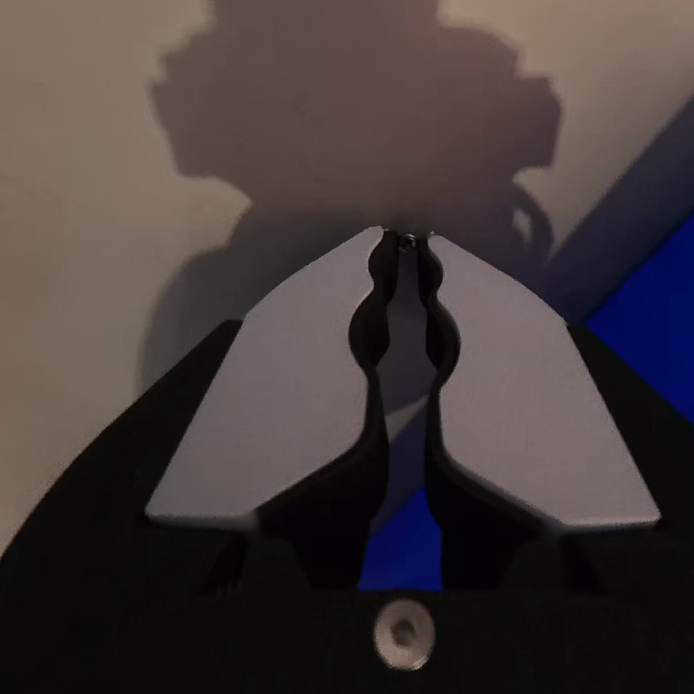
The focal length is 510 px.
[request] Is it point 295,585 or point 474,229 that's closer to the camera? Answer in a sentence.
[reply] Point 295,585 sits closer.
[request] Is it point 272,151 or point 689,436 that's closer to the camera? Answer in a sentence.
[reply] Point 689,436 sits closer.
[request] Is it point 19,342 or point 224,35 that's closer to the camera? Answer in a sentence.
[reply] Point 224,35 sits closer.
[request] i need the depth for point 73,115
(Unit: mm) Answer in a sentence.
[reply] I'd estimate 120 millimetres.
